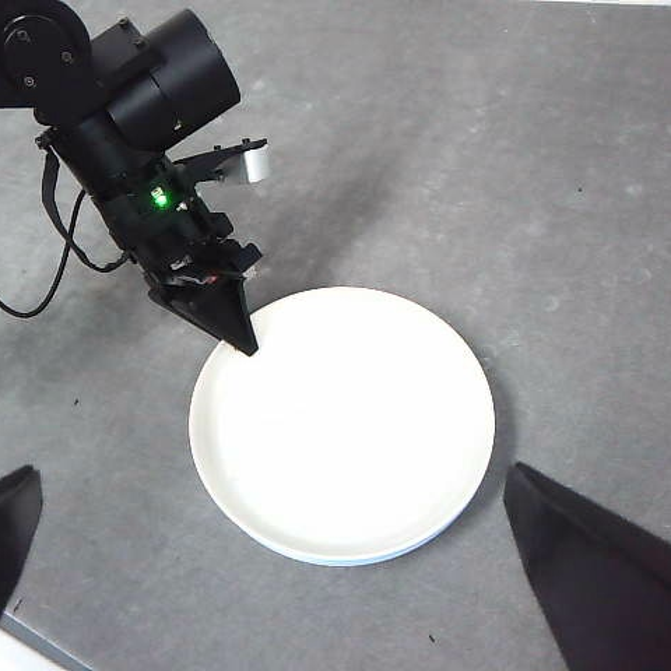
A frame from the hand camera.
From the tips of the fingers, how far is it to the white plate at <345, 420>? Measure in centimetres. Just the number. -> 33.8
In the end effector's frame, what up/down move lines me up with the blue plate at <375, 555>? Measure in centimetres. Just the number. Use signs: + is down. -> 19.3
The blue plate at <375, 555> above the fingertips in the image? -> no
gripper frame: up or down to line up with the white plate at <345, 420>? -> down
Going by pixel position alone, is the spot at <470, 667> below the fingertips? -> yes
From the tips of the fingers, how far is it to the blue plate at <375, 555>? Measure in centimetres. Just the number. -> 28.8
